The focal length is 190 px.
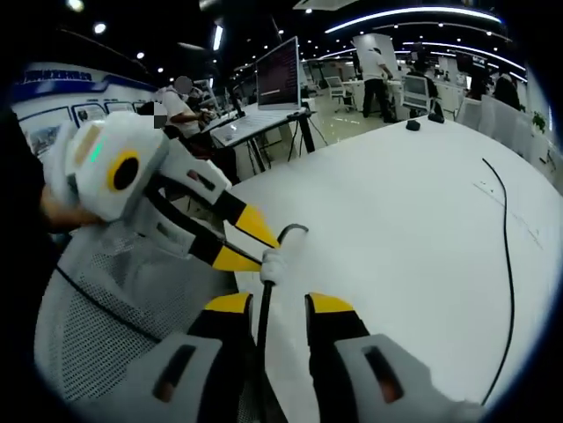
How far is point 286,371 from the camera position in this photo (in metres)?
0.16

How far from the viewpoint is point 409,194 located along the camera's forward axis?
318 millimetres

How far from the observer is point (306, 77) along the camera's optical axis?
14.859ft

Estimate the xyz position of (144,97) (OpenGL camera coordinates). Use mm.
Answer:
(-2629, 2238, -2308)

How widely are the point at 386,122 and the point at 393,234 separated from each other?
3.70 metres

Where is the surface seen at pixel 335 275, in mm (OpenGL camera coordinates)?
(78, -88, -249)

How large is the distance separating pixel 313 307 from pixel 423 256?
0.785 ft

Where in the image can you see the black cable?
(262,325)

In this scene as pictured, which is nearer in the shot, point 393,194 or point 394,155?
point 393,194

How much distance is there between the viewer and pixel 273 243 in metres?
0.16

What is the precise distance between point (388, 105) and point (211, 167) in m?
3.96

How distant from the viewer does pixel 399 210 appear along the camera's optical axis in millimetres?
298

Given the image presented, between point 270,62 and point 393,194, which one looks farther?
point 270,62

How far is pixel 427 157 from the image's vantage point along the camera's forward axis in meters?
0.39

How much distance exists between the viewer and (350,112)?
12.830 feet

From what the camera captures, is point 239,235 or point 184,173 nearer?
point 184,173

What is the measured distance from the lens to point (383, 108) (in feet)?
9.19

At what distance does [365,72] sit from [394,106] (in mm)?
851
